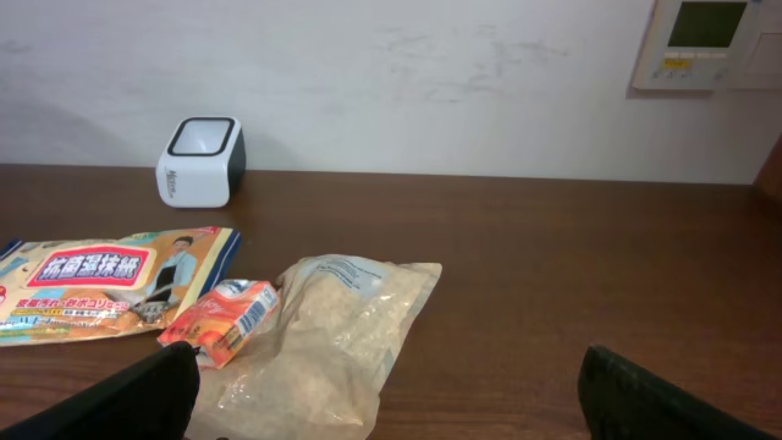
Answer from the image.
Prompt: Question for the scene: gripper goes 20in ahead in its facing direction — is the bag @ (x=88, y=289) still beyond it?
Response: No.

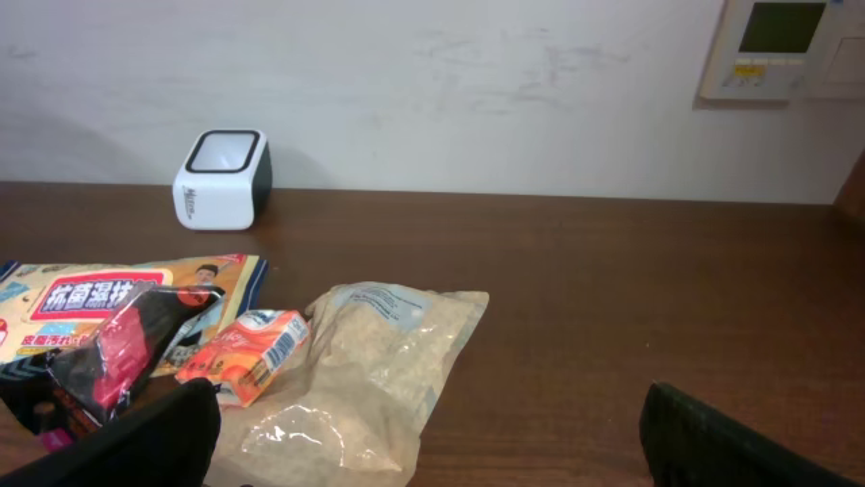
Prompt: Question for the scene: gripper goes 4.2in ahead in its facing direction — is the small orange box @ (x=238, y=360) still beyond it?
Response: Yes.

